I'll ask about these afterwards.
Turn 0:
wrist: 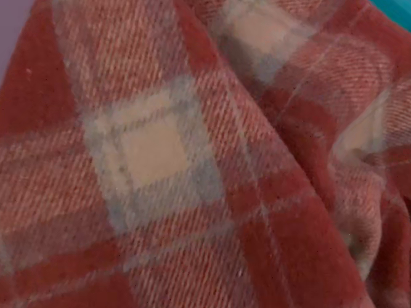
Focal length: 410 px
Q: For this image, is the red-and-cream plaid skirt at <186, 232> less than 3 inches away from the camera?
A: no
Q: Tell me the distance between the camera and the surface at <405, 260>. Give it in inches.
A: 7.0 inches
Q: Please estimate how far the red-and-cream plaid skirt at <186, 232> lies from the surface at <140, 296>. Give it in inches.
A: 1.0 inches
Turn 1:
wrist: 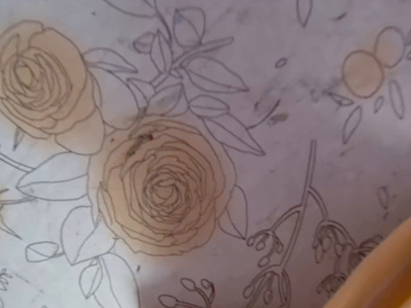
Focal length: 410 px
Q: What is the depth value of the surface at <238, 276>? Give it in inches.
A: 5.0 inches
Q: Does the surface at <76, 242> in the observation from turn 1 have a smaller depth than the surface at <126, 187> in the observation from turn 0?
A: yes
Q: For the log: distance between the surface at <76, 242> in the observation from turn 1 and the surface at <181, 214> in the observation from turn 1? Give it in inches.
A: 1.3 inches
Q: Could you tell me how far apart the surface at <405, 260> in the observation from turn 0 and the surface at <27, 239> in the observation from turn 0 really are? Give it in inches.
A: 6.2 inches
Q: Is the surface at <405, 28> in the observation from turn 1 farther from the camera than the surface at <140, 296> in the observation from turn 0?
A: no
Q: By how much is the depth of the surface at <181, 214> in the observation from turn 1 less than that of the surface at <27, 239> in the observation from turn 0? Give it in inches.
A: 0.9 inches
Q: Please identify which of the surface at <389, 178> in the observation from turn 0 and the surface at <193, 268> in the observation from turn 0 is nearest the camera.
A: the surface at <193, 268> in the observation from turn 0
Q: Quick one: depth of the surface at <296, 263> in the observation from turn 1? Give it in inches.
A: 5.0 inches
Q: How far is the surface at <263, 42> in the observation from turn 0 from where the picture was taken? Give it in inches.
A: 7.5 inches
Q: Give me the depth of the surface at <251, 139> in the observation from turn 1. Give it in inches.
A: 4.8 inches
